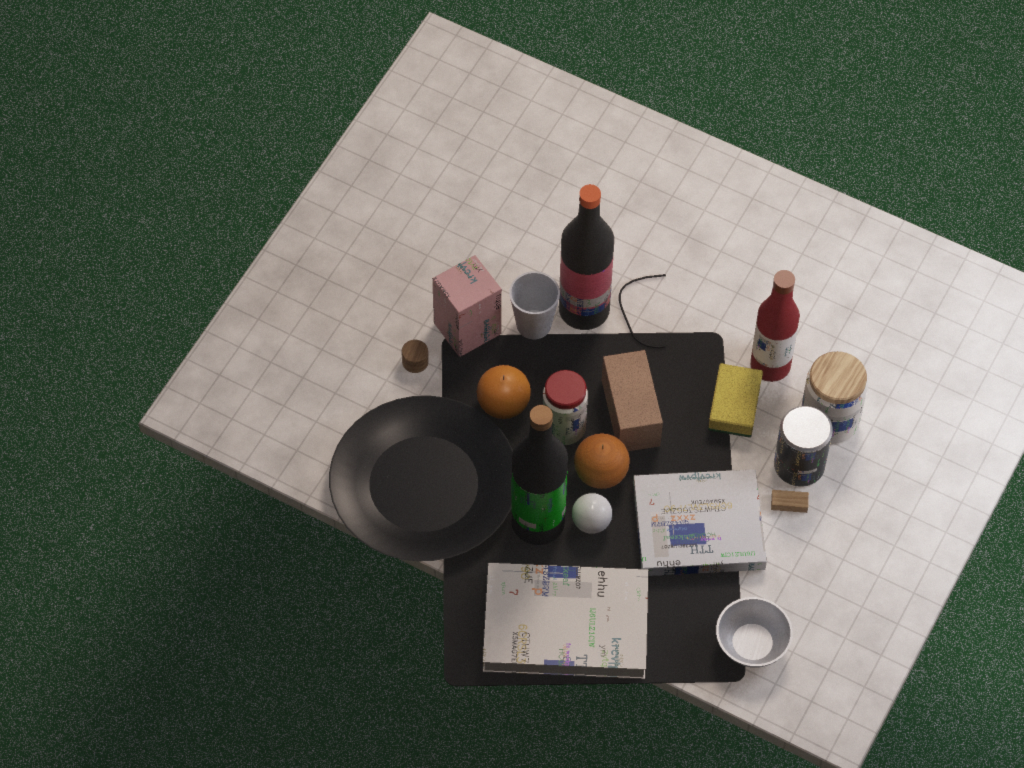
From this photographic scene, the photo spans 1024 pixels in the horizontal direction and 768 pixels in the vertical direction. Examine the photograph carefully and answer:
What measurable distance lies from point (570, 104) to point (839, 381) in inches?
27.30

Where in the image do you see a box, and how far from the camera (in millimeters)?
(699, 522), 3989 millimeters

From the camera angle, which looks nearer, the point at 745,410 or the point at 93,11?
the point at 745,410

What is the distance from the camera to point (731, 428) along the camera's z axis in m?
4.076

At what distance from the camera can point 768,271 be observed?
13.903 ft

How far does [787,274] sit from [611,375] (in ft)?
0.977

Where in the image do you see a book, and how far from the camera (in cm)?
(566, 620), 390.4 cm

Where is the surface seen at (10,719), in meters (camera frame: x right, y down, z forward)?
(-0.827, 0.553, 4.676)

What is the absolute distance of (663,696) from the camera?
4703 millimetres

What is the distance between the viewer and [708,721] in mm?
4681

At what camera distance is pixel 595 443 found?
4.001 m

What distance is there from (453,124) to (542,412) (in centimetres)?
76.3

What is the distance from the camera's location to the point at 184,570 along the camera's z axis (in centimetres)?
481.7

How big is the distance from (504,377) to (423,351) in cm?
14.6

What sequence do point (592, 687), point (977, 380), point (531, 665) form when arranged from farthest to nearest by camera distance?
point (592, 687)
point (977, 380)
point (531, 665)

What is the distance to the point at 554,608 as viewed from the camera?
3.913 metres

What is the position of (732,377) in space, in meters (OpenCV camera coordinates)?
(0.319, -0.009, 4.102)

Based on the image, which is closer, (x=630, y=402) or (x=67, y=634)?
(x=630, y=402)

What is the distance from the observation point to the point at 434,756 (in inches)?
182.92
